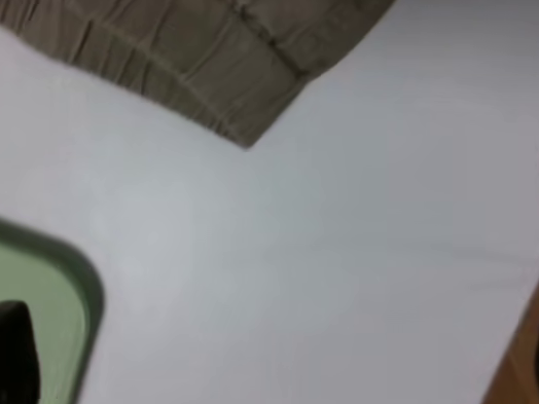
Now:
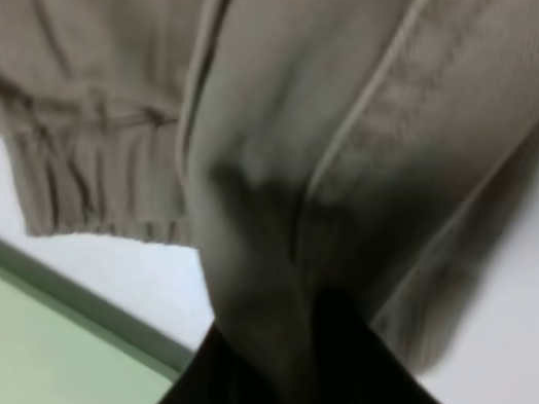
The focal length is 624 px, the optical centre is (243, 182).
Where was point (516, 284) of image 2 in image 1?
[295, 127]
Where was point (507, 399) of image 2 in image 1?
[305, 216]
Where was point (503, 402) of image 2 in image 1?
[303, 219]
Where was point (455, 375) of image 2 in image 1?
[267, 207]
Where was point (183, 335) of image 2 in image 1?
[56, 226]
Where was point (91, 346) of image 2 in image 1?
out of view
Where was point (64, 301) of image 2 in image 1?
out of view
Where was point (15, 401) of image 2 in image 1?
out of view
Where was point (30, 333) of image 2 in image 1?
out of view
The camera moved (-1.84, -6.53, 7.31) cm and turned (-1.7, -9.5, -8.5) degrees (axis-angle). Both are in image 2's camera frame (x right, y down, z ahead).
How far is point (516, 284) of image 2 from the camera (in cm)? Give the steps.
In image 1: (295, 127)
Lens distortion: small
With the camera's turn undone = (295, 127) rotated by (1.7, 9.5, 8.5) degrees = (411, 123)
Disparity in y = 123 - 284 = -161 px
Pixels from centre = 123 - 182 = -59 px
Depth = (focal length × move down - pixels from centre × move ahead) / disparity = (624 × (-6.53) - (-59) × 7.31) / (-161) = (-4074.72 - (-431.29)) / (-161) = -3643.43 / (-161) = 22.6 cm
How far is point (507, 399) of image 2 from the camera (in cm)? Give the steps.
In image 1: (305, 216)
Lens distortion: small
With the camera's turn undone = (305, 216) rotated by (1.7, 9.5, 8.5) degrees = (407, 215)
Disparity in y = 215 - 399 = -184 px
Pixels from centre = 215 - 182 = 33 px
Depth = (focal length × move down - pixels from centre × move ahead) / disparity = (624 × (-6.53) - 33 × 7.31) / (-184) = (-4074.72 - 241.23) / (-184) = -4315.95 / (-184) = 23.5 cm
